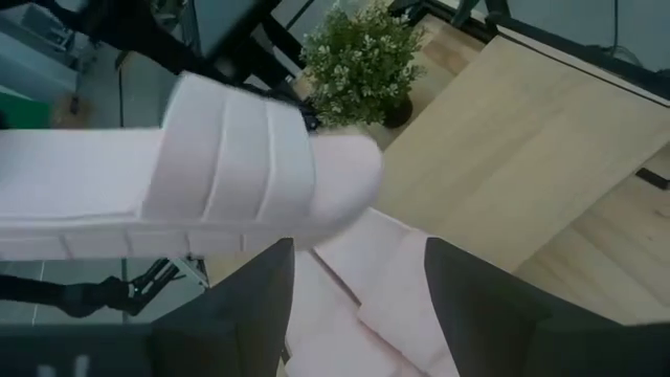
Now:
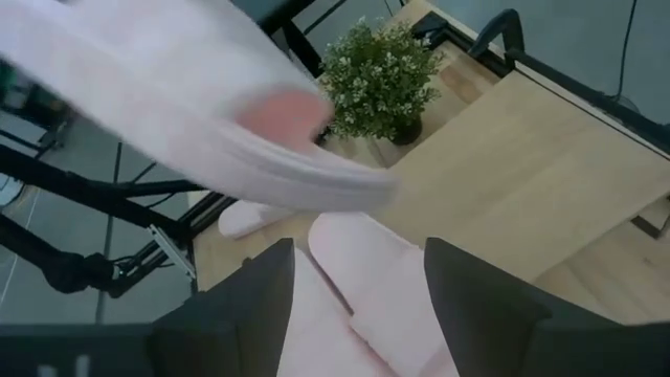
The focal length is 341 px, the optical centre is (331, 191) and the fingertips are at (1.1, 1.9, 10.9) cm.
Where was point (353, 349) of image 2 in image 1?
[364, 340]
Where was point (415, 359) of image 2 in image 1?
[427, 347]
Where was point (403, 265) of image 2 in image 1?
[404, 250]
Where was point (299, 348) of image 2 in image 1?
[311, 340]
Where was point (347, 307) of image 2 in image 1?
[354, 299]
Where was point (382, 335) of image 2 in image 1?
[392, 326]
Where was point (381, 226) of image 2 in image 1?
[382, 214]
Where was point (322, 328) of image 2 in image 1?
[331, 321]
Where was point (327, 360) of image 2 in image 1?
[340, 355]
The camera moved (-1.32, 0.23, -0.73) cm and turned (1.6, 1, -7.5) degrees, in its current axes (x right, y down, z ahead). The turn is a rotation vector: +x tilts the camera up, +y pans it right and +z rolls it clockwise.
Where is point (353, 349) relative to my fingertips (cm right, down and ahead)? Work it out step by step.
Match in image 1: (364, 340)
Lens distortion: small
With the camera's turn undone = (364, 340) rotated by (-1.6, -1, 7.5) degrees = (338, 354)
Shift in x = 338 - 353 = -15 px
Pixels from centre = 338 - 331 = 7 px
Depth = (focal length * move right - pixels from centre * move ahead) / shift = (341 * (-1.32) - 7 * (-0.73)) / (-15) = (-450.12 - (-5.11)) / (-15) = -445.01 / (-15) = 29.7 cm
Right of the camera = (x - centre x) * depth / focal length = (353 - 331) * 29.7 / 341 = 1.9 cm
Down from the camera = (y - centre y) * depth / focal length = (349 - 191) * 29.7 / 341 = 13.8 cm
Offset = (right, down, depth) - fingertips = (1.9, 13.8, 29.7) - (1.1, 1.9, 10.9) = (0.8, 11.9, 18.8) cm
Would closing now pinch that exact spot? no
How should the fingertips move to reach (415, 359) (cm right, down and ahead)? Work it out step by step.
Match in image 1: (427, 347)
Lens distortion: small
With the camera's turn undone = (427, 347) rotated by (-1.6, -1, 7.5) degrees = (400, 369)
Shift in x = 400 - 415 = -15 px
Pixels from centre = 400 - 331 = 69 px
Depth = (focal length * move right - pixels from centre * move ahead) / shift = (341 * (-1.32) - 69 * (-0.73)) / (-15) = (-450.12 - (-50.37)) / (-15) = -399.75 / (-15) = 26.6 cm
Right of the camera = (x - centre x) * depth / focal length = (415 - 331) * 26.6 / 341 = 6.6 cm
Down from the camera = (y - centre y) * depth / focal length = (359 - 191) * 26.6 / 341 = 13.1 cm
Offset = (right, down, depth) - fingertips = (6.6, 13.1, 26.6) - (1.1, 1.9, 10.9) = (5.5, 11.2, 15.7) cm
Would closing now pinch that exact spot? no
